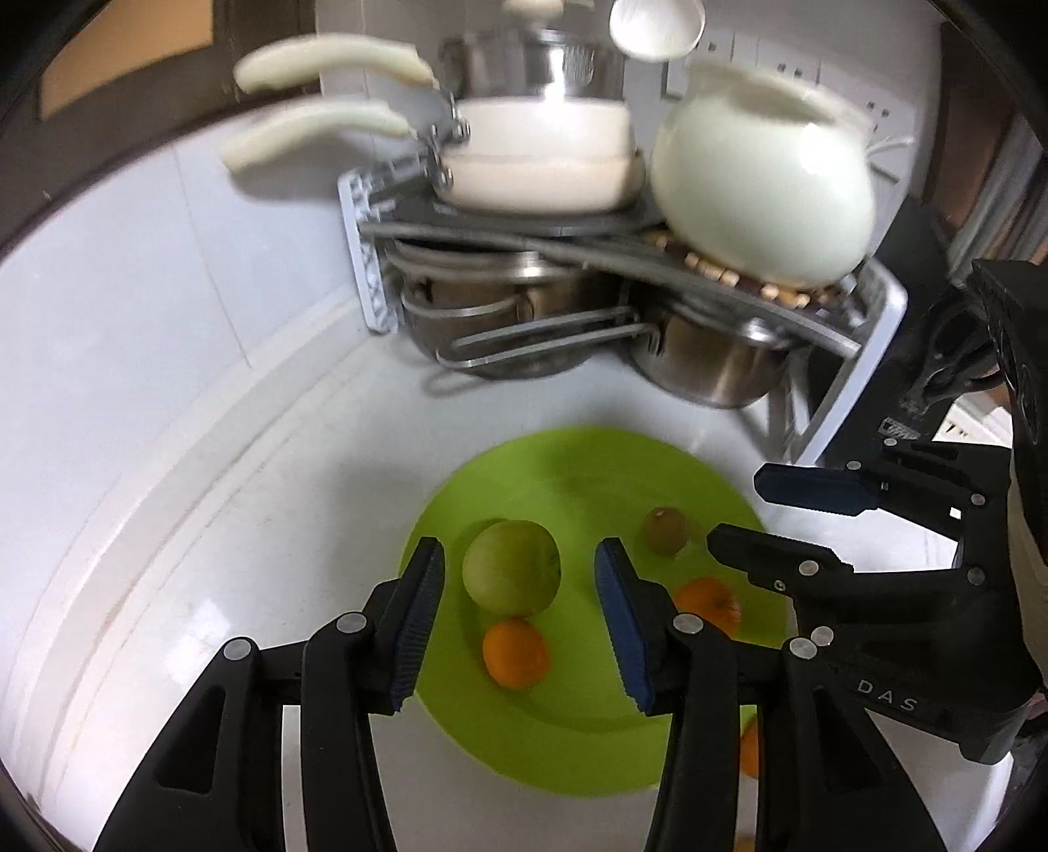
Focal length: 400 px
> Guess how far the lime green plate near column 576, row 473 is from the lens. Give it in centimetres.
25.9 centimetres.
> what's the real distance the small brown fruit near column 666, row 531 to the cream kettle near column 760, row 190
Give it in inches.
That's roughly 7.7 inches.
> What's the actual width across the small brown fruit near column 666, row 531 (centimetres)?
Close to 2.8 centimetres.
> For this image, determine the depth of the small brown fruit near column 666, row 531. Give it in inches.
Roughly 8.4 inches.
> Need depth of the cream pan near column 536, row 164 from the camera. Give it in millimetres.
About 214 millimetres from the camera.
